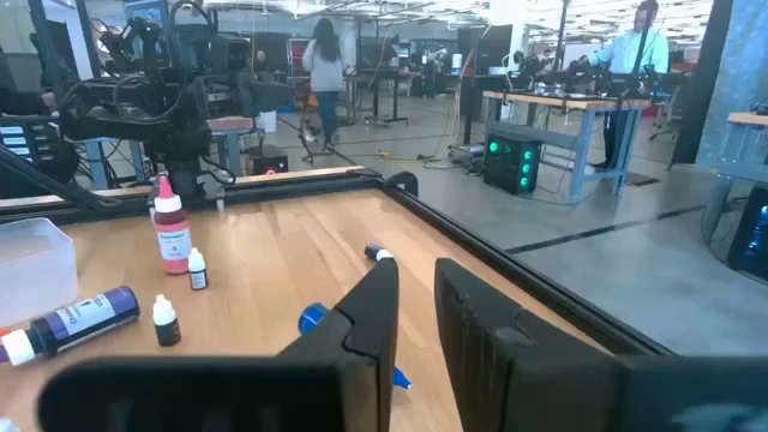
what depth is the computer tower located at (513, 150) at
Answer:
About 336 cm.
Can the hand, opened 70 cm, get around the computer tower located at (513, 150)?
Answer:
Yes.
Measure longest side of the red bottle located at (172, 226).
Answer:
About 12 cm.
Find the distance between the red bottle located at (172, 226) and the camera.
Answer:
About 46 cm.
